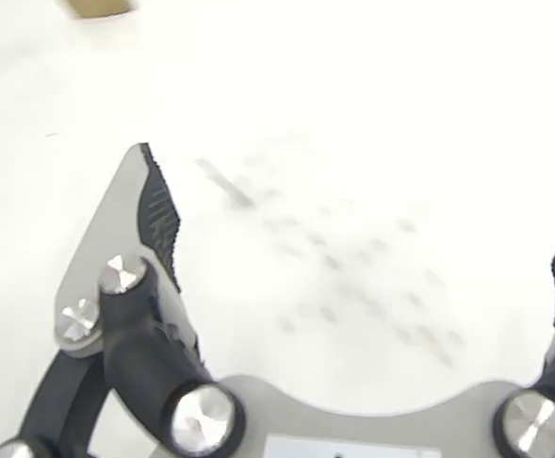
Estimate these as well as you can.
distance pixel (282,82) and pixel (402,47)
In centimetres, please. 8.2 cm
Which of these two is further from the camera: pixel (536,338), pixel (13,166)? pixel (13,166)
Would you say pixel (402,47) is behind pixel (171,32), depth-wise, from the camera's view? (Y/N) N
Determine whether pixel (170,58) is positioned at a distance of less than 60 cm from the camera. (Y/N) Y
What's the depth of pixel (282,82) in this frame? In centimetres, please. 27.3 cm
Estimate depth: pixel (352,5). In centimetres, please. 28.8 cm
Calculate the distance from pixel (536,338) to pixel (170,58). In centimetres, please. 26.8 cm
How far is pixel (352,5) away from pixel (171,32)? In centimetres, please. 13.1 cm
